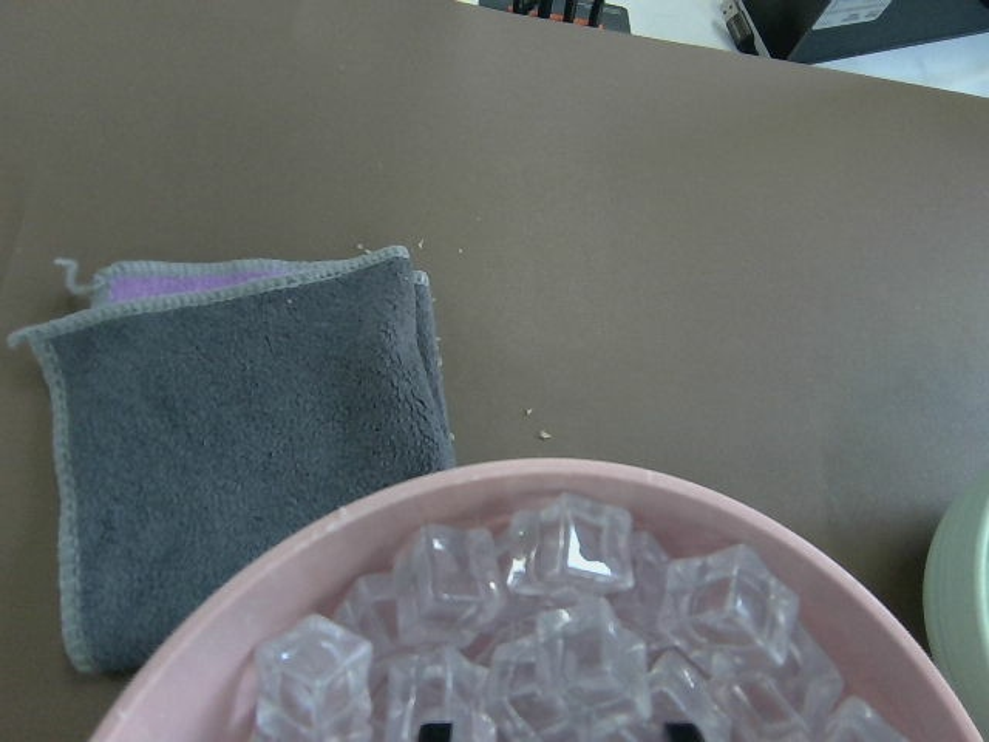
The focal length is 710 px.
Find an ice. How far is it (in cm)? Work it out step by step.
Position in the image: (314, 668)
Edge pixels: (258, 678), (367, 678)
Size in pixels = 367 − 258 = 109 px
Real size ≈ 2.5 cm
Distance from the camera = focal length × real size / size in pixels = 710 × 2.5 / 109 = 16.3 cm
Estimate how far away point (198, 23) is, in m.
0.297
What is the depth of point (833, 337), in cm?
29.3
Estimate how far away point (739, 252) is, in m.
0.300
